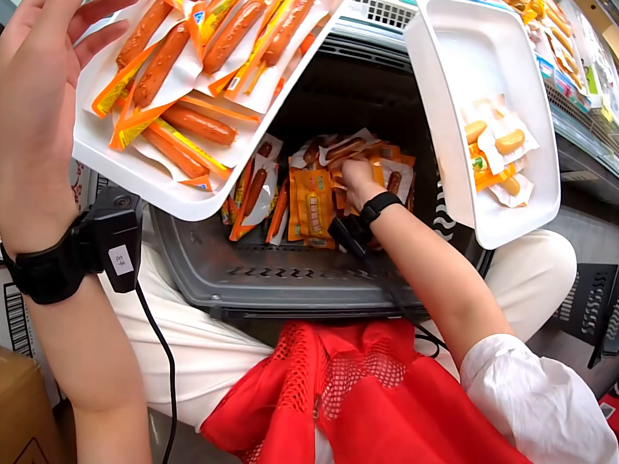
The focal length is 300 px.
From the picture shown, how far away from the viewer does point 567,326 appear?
0.800 meters

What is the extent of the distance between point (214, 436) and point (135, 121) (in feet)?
1.241

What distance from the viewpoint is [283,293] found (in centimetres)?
34.4

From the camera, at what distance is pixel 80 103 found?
0.232m

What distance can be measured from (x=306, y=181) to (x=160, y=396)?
1.548 ft

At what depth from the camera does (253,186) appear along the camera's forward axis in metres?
0.627

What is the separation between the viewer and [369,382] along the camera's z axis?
0.258 m

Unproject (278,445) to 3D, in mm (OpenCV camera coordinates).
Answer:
(-25, 183, 204)

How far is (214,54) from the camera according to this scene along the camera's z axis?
0.851 ft

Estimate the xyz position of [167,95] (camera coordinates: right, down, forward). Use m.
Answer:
(-0.145, -0.144, 0.261)

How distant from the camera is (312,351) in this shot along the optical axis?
12.71 inches

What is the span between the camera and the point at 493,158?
0.351 meters

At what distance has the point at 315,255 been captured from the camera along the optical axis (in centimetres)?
65.5

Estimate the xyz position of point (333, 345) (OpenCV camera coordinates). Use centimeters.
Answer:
(3.2, 14.8, 37.0)

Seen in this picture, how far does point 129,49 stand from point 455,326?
44.5cm

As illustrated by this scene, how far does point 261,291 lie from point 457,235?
333mm

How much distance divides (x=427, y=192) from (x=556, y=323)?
928 millimetres

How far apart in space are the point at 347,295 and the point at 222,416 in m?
0.219
